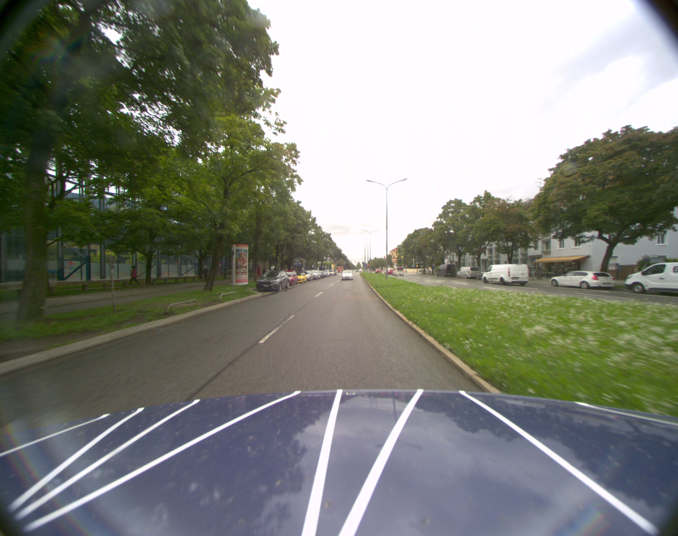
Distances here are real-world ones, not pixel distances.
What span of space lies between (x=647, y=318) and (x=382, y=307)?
23.5ft

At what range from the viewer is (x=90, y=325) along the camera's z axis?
22.5ft

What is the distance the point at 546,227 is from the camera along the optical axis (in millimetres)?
22200

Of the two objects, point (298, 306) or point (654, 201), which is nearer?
point (298, 306)

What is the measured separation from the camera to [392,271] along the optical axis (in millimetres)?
61337

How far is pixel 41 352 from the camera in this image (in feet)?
16.2

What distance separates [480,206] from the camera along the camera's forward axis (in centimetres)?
4563

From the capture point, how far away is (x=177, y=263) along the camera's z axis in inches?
1662

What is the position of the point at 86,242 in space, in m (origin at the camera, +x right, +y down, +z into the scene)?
(-21.25, -2.36, 19.97)

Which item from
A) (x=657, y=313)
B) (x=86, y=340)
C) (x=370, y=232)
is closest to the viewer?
(x=86, y=340)

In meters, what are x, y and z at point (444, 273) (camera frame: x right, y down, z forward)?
(20.76, 0.61, 47.57)

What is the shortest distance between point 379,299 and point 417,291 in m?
2.31

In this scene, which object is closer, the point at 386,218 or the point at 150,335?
the point at 150,335

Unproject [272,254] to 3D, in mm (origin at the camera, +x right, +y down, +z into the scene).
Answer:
(-13047, -3066, 45496)

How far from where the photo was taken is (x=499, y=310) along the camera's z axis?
667cm

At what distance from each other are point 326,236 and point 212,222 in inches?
2031

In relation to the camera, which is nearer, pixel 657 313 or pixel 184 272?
pixel 657 313

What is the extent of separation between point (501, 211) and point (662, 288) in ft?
57.6

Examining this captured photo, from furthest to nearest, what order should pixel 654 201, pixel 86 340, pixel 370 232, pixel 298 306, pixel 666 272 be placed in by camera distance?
pixel 370 232 → pixel 654 201 → pixel 666 272 → pixel 298 306 → pixel 86 340

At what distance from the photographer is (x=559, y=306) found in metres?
7.69

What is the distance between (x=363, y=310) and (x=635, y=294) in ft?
58.9

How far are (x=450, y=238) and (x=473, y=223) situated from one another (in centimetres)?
791

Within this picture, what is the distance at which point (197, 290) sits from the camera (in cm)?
1747
